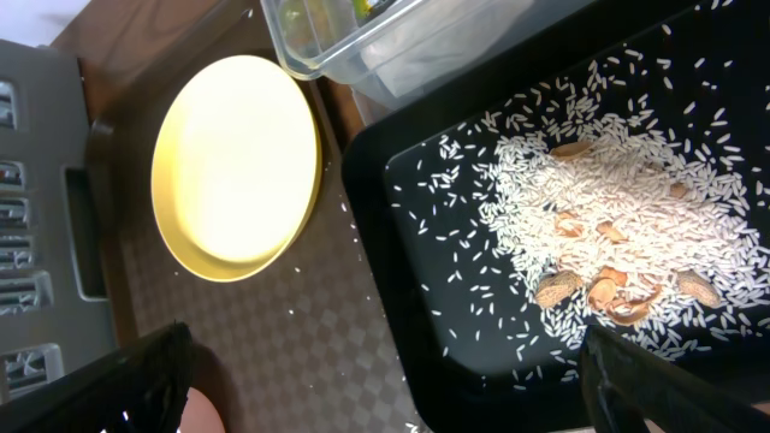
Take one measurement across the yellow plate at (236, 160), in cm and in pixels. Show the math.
Actual size ≈ 18.1 cm
Edges: (235, 57), (235, 279)
Size in the image = 279 - 57 = 222 px
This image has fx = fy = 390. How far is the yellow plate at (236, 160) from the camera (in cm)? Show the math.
Distance from the camera = focal length · actual size / size in the image = 390 · 18.1 / 222 = 31.8 cm
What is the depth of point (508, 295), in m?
0.23
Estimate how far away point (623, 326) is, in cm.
20.4
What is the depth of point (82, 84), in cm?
46.2
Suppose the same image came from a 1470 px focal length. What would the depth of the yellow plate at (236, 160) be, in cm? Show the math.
Distance from the camera = focal length · actual size / size in the image = 1470 · 18.1 / 222 = 119.9 cm
